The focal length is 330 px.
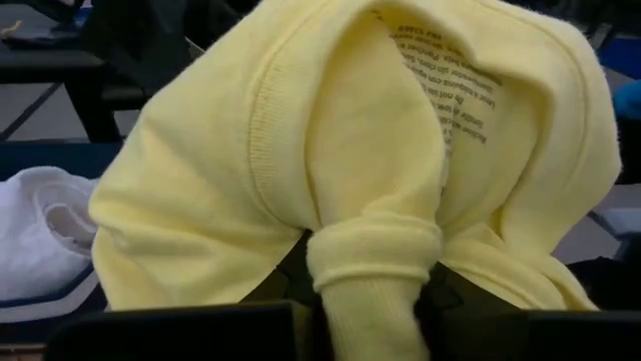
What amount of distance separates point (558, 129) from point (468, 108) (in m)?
0.024

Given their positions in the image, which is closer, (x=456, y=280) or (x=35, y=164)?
(x=456, y=280)

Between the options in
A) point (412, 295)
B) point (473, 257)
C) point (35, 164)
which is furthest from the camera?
point (35, 164)

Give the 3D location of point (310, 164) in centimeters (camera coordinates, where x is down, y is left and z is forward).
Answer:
(-0.5, 0.3, 8.6)

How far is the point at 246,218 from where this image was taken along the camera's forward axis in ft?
0.303

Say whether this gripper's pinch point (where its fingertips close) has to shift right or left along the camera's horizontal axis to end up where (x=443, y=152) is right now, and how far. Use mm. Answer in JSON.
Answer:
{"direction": "right", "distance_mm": 21}

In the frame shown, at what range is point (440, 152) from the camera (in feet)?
0.270

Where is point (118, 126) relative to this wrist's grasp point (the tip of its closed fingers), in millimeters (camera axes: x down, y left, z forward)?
(-178, 577, 783)

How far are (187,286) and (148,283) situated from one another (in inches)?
0.51

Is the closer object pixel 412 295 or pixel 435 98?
pixel 412 295

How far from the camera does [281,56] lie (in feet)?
0.285

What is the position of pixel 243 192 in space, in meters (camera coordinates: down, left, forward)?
(0.002, 0.022, 0.090)

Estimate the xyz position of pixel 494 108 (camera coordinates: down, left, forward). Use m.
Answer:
(-0.021, -0.048, 0.090)

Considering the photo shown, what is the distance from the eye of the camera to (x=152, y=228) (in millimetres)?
95

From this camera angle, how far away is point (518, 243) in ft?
0.300

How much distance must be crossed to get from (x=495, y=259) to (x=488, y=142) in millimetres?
32

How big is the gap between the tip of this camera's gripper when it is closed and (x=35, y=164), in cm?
60.8

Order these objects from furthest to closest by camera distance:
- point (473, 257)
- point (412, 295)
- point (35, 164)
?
point (35, 164) → point (473, 257) → point (412, 295)

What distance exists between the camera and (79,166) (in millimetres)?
509

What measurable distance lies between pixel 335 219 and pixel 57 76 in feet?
3.181

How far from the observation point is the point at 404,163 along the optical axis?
0.276 ft

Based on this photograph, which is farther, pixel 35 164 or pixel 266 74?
pixel 35 164

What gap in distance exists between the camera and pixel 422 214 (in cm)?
7.6

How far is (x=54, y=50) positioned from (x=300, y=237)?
1009 mm

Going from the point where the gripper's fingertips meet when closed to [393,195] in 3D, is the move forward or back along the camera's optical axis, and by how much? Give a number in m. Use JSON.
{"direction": "back", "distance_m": 0.029}

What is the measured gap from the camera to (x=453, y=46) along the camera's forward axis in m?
0.090
